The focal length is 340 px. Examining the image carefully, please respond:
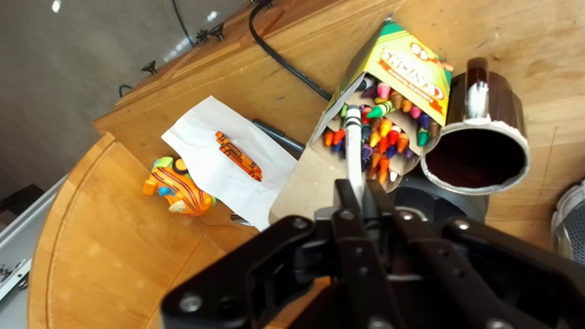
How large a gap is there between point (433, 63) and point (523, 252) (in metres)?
0.216

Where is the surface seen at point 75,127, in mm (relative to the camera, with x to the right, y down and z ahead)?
(-1532, -269, 2337)

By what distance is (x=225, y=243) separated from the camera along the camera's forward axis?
2.444ft

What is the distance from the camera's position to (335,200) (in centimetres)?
15.7

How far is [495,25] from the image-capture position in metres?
0.264

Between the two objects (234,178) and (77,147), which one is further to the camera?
(77,147)

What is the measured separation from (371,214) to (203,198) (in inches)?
18.16

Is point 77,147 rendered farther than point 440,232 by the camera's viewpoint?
Yes

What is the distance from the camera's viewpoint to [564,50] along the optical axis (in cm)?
25.8

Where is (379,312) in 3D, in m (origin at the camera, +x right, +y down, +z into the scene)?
(0.018, 0.032, 0.073)

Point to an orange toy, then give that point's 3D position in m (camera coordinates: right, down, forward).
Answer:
[182,190], at (-0.188, 0.041, 0.559)

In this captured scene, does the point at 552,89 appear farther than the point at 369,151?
Yes

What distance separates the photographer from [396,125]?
0.252m

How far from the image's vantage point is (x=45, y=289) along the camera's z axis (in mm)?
501

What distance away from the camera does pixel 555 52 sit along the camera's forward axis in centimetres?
26.2

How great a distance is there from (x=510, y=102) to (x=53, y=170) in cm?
368.0

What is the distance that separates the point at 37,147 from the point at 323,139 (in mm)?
3382

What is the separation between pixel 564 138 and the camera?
12.03 inches
